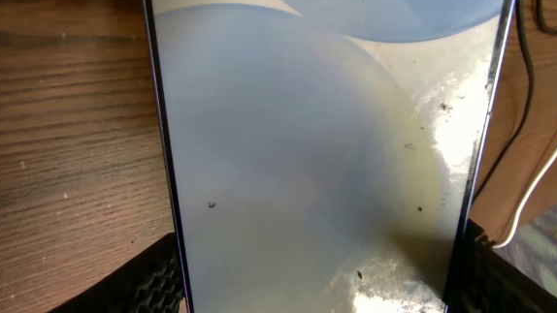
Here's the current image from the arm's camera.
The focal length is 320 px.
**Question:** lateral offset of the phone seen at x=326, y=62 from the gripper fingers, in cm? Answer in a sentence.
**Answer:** The horizontal offset in the image from the tool tip to the phone is 0.5 cm to the right.

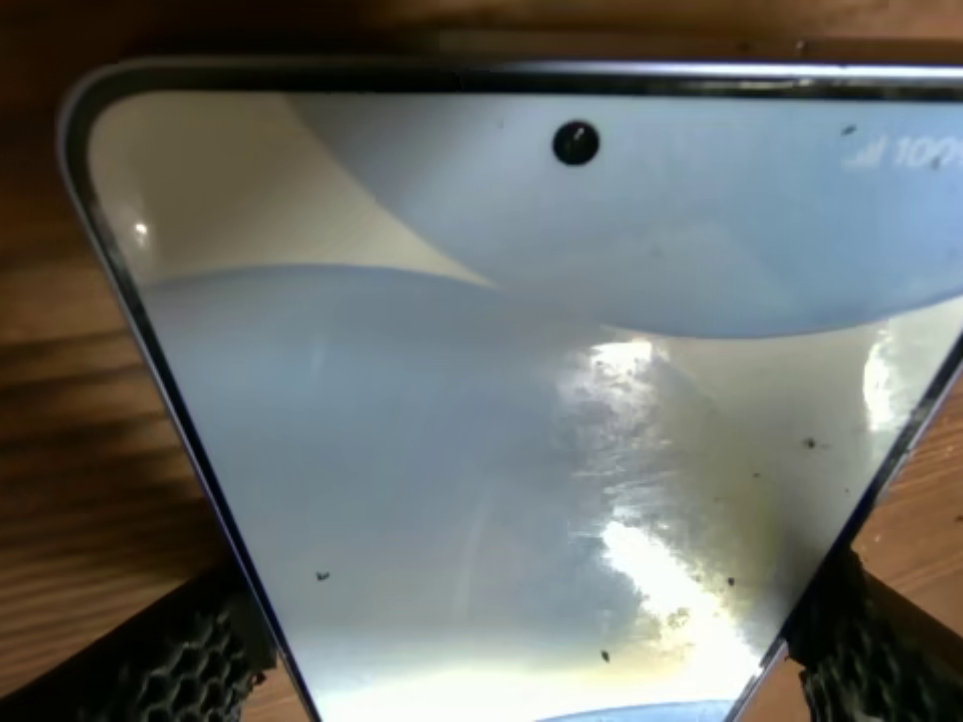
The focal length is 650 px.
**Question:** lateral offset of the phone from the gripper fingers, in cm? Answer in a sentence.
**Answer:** The horizontal offset in the image from the tool tip to the phone is 0.6 cm to the right.

